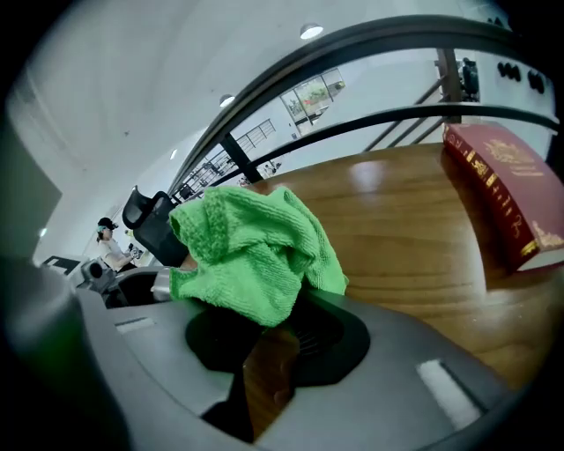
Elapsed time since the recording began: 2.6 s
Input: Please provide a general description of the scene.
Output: A gripper holds a bright green cloth over a glossy brown table, with a dark red book with gold lettering lying to the right. Black railings run behind the table, and a black office chair and a person wearing a cap are visible to the left. The setting is a bright indoor space with white walls and ceiling lights.
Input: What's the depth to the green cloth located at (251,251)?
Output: 7 cm
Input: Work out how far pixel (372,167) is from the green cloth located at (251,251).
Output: 28 cm
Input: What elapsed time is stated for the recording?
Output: The stated elapsed time is 2.6 seconds.
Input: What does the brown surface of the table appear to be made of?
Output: Wood, or a wood-look material.
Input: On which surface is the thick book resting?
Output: The thick book is resting on the brown table.
